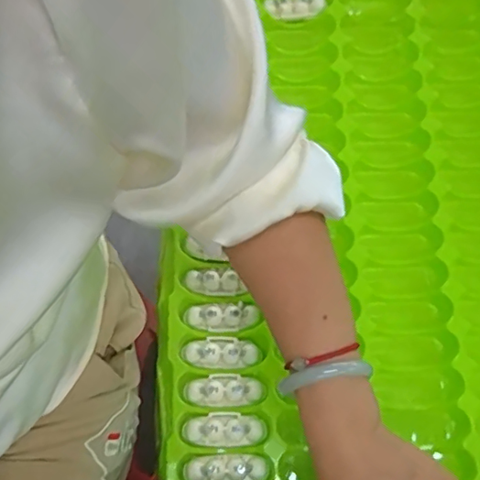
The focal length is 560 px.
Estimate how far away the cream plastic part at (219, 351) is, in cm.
45.2
